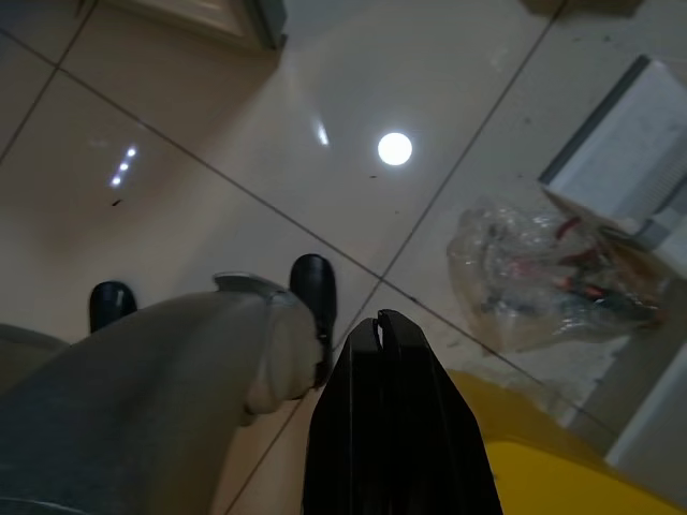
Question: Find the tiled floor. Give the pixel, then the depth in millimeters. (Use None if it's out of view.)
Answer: [215, 161], 643 mm

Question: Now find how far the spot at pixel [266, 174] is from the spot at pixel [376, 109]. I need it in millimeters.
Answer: 187

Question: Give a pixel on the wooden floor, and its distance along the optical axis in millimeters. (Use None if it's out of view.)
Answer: None

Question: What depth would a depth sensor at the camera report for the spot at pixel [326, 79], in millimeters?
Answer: 632

